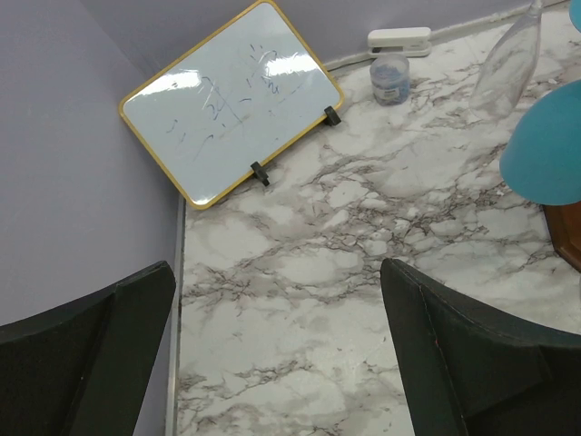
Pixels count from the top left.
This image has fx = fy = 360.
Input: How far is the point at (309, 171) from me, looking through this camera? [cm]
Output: 55.9
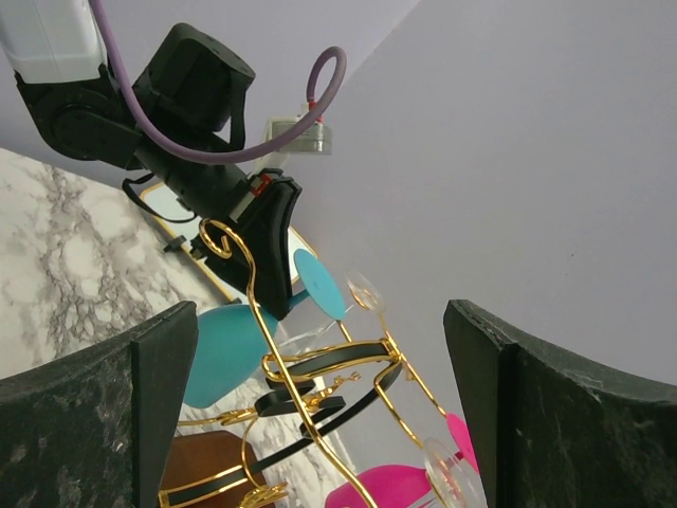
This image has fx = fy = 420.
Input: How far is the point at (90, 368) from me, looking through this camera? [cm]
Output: 8.6
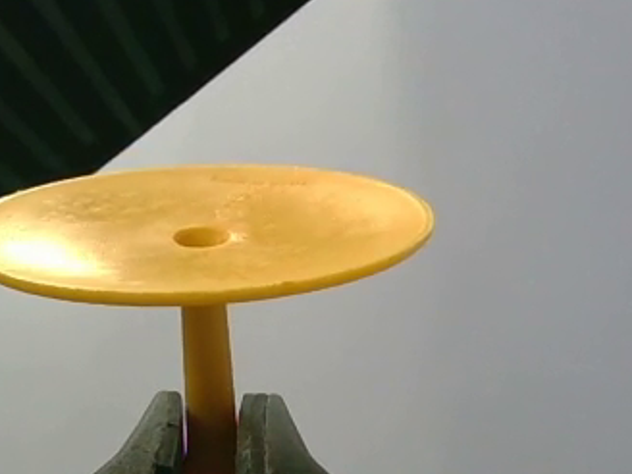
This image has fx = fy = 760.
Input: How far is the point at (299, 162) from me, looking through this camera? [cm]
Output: 79.1
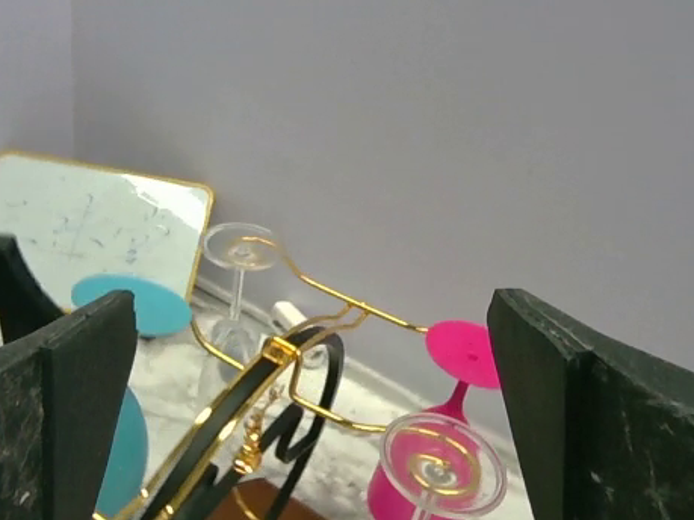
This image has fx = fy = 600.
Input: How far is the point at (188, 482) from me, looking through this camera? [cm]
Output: 29.2
